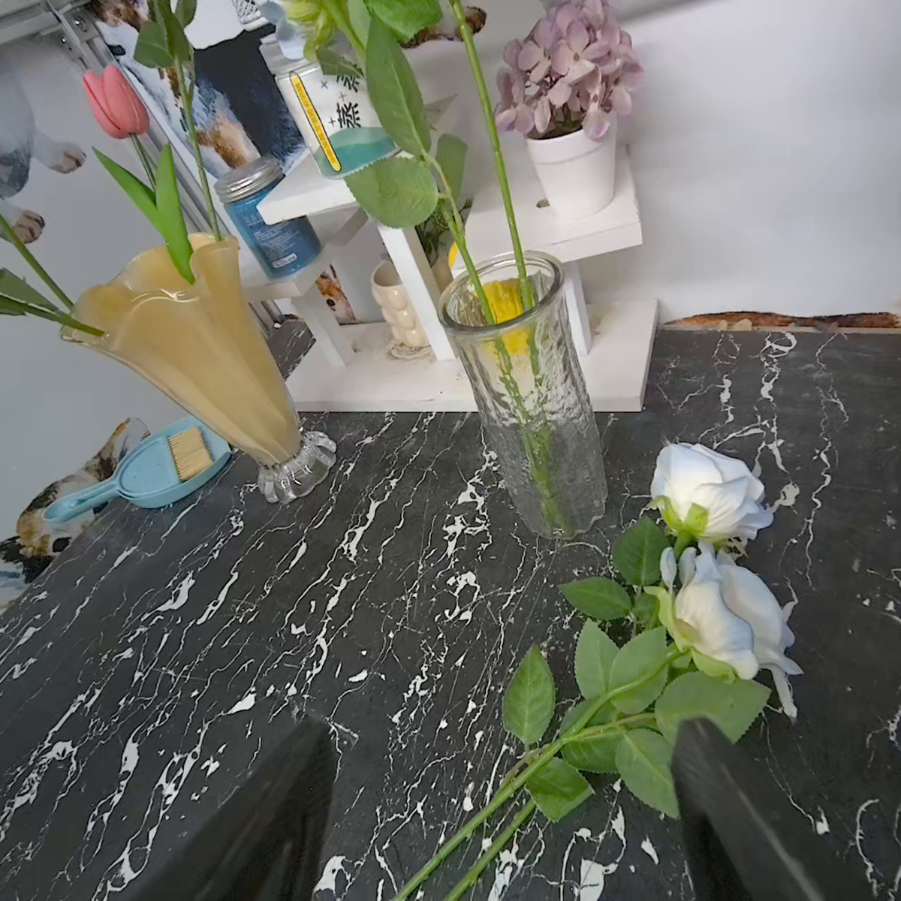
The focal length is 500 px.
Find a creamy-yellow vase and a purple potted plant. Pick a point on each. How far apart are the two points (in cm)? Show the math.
Creamy-yellow vase: at (182, 329), depth ≈ 39.8 cm
Purple potted plant: at (568, 79), depth ≈ 32.4 cm
Gap in the image plane ≈ 32.3 cm
Depth gap = 39.8 - 32.4 = 7.4 cm
Total distance = sqrt(gap in the image plane^2 + depth gap^2) = sqrt(32.3^2 + 7.4^2) = 33.1 cm
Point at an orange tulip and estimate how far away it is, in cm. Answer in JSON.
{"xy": [117, 107], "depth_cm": 40.6}
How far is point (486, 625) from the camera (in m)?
0.383
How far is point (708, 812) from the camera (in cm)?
8.7
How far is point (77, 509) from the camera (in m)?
0.590
